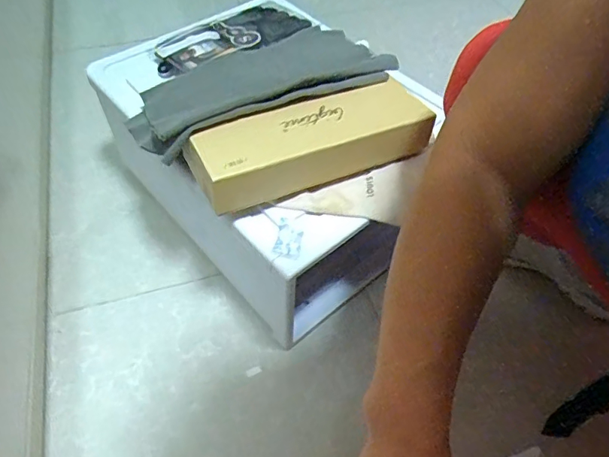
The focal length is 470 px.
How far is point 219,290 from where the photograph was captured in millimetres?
613

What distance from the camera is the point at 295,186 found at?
463mm

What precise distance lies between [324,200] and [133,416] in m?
0.321

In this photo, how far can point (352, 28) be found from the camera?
3.673 feet

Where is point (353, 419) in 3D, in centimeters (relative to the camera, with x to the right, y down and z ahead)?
(5.4, 21.1, 51.6)

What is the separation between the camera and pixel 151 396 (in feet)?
1.758

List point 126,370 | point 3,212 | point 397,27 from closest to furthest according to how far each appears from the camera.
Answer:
point 126,370
point 3,212
point 397,27

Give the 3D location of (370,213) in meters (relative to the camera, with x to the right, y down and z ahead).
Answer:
(0.067, -0.016, 0.477)

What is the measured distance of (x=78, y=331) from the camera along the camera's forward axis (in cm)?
58.1

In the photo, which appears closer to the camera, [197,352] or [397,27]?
[197,352]

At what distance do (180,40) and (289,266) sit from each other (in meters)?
0.372

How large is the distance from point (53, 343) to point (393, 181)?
1.492ft

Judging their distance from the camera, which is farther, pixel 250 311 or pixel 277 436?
pixel 250 311

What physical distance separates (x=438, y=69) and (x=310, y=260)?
38.29 inches

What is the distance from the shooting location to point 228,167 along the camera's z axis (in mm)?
413

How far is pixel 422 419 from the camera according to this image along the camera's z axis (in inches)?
11.58

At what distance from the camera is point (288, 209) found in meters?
0.473

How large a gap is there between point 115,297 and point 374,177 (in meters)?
0.367

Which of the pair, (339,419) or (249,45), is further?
(249,45)

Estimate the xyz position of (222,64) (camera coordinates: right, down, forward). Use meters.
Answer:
(-0.101, -0.203, 0.577)

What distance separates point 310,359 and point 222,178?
0.265m

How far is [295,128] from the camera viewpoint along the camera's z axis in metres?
0.461

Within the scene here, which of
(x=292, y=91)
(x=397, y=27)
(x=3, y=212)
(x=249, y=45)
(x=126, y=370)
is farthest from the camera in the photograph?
(x=397, y=27)
